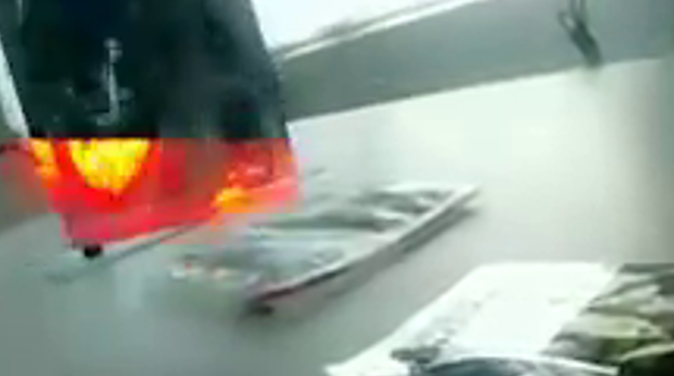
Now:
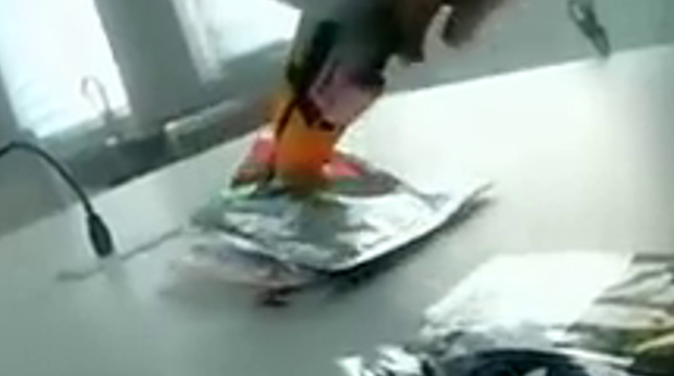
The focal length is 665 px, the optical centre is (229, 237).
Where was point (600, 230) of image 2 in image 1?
[586, 240]
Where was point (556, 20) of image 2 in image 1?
[547, 31]
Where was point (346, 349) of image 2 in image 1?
[333, 356]
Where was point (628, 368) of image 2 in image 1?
out of view
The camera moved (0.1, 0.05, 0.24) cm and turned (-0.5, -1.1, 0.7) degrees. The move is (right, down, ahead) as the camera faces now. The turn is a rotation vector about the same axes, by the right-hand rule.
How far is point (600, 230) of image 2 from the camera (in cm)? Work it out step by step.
Same point in image 1: (586, 240)
Lens distortion: too large to triangulate
Estimated depth ~ 27.1 cm
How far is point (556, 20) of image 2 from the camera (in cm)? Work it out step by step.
Same point in image 1: (547, 31)
Lens distortion: too large to triangulate
Estimated depth ~ 123.0 cm
